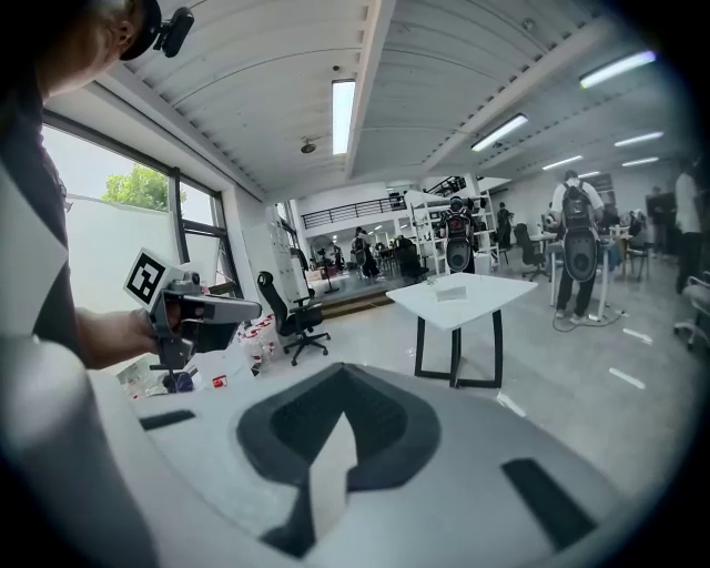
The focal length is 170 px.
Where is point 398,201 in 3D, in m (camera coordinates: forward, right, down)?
(4.869, 1.620, -2.563)

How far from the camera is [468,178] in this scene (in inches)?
145.14

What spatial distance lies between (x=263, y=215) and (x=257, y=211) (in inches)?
10.40

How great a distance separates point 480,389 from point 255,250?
2.93m

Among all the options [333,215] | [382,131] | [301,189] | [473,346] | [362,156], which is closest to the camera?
[473,346]

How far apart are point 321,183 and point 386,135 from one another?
5.339 feet

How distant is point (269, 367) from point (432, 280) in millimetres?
1991

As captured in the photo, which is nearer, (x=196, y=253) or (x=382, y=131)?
(x=196, y=253)

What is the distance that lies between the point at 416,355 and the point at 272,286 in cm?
168.7

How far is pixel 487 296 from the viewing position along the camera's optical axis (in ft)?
2.25

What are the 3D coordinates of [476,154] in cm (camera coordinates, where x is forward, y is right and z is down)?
(288.7, 316.9, -313.7)

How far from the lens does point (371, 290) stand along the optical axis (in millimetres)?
3645

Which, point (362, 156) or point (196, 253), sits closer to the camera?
point (196, 253)

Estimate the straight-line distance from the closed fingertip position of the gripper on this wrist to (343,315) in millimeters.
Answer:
3129

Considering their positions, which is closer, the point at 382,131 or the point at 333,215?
the point at 382,131

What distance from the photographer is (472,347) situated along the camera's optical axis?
1327 millimetres

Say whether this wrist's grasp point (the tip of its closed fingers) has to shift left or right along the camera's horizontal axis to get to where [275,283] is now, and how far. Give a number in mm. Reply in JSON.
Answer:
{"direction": "left", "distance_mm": 1049}

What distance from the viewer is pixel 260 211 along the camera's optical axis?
303.6cm

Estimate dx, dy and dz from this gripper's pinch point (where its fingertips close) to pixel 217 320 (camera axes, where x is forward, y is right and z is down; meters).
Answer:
(0.058, -0.146, -0.008)

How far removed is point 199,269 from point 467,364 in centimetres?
316.9

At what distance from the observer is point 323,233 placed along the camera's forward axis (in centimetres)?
486.2

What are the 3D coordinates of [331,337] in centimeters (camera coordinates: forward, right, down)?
(235.4, -24.3, 81.7)

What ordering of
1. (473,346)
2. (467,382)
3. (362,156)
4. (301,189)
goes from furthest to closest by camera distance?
(301,189) → (362,156) → (473,346) → (467,382)

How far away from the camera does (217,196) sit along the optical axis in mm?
2018

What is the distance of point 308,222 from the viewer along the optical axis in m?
4.80

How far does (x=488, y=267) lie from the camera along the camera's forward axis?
2263 millimetres

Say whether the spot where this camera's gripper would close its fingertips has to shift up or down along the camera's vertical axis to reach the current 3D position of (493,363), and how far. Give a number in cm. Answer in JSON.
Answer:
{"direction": "down", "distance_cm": 62.7}
